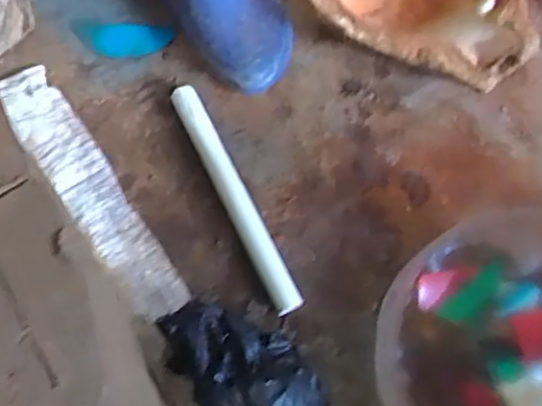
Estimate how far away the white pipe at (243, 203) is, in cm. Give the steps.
Opposite edges: (180, 86), (292, 312)
Actual size ~ 26.6 cm
Apparent size = sqrt((292 - 180)**2 + (312 - 86)**2) = 252 px
Focal length ~ 610 px
Depth = focal length * actual size / apparent size = 610 * 26.6 / 252 = 64.4 cm
